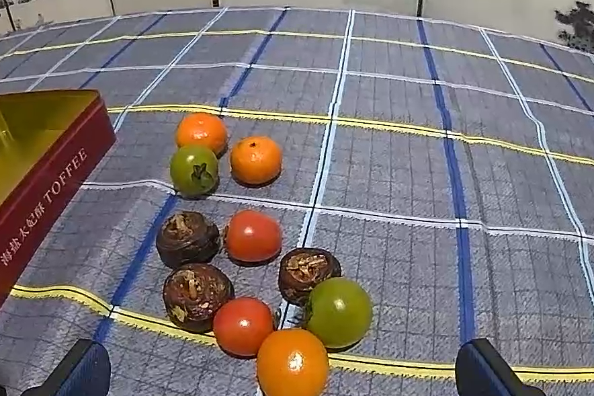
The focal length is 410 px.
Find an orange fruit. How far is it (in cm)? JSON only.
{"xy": [291, 359], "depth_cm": 18.1}
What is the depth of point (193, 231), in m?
0.247
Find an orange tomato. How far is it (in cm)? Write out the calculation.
Position in the image: (257, 156)
Endpoints: (230, 161), (281, 161)
Apparent size = 281 − 230 = 51 px
True size ≈ 3.7 cm
Distance from the camera = focal length × true size / apparent size = 410 × 3.7 / 51 = 29.7 cm
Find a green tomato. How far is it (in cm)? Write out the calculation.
Position in the image: (339, 307)
Endpoints: (314, 288), (362, 336)
Apparent size = √((362 − 314)² + (336 − 288)²) = 68 px
True size ≈ 3.4 cm
Distance from the camera = focal length × true size / apparent size = 410 × 3.4 / 68 = 20.5 cm
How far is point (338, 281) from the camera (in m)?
0.207
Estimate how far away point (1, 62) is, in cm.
57.6
